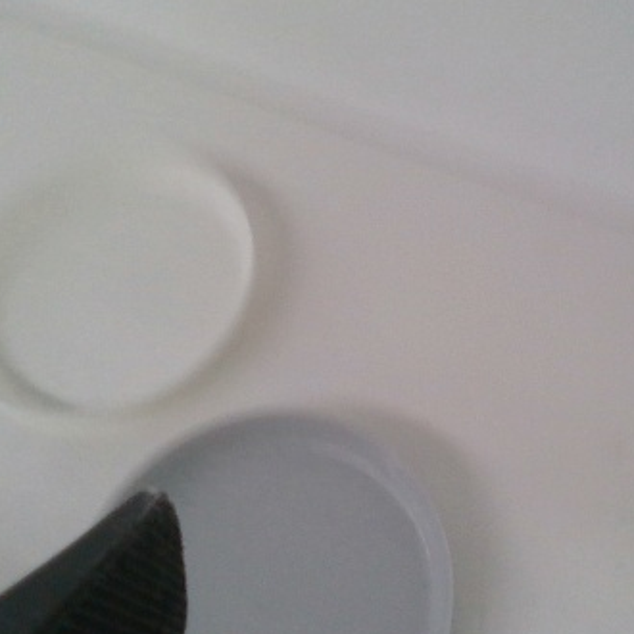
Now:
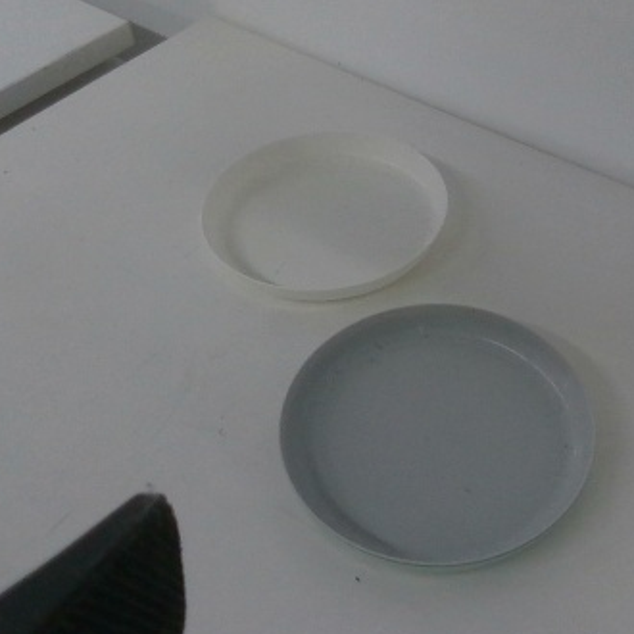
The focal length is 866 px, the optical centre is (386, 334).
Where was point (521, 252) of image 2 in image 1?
[353, 297]
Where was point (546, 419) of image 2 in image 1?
[396, 545]
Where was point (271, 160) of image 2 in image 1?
[35, 216]
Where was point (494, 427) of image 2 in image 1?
[335, 568]
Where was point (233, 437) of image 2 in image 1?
out of view
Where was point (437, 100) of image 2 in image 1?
[233, 89]
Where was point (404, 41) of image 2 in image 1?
[174, 24]
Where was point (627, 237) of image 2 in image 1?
[477, 252]
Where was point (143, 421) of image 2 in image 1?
out of view
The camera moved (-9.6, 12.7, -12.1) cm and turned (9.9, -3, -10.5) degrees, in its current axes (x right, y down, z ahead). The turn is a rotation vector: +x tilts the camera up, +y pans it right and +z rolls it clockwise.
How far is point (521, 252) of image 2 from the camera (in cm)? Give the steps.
Same point in image 1: (353, 297)
Lens distortion: small
With the camera's turn undone = (353, 297) rotated by (-9.9, 3, 10.5) degrees = (392, 445)
Shift in y = 445 - 252 = 193 px
Pixels from centre = 445 - 334 = 111 px
Depth = (focal length * move down - pixels from centre * move ahead) / shift = (866 * 12.7 - 111 * (-12.1)) / 193 = (10998.2 - (-1343.1)) / 193 = 12341.3 / 193 = 63.9 cm
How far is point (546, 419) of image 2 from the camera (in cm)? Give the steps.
Same point in image 1: (396, 545)
Lens distortion: small
With the camera's turn undone = (396, 545) rotated by (-9.9, 3, 10.5) degrees = (388, 714)
Shift in y = 714 - 419 = 295 px
Pixels from centre = 714 - 334 = 380 px
Depth = (focal length * move down - pixels from centre * move ahead) / shift = (866 * 12.7 - 380 * (-12.1)) / 295 = (10998.2 - (-4598)) / 295 = 15596.2 / 295 = 52.9 cm
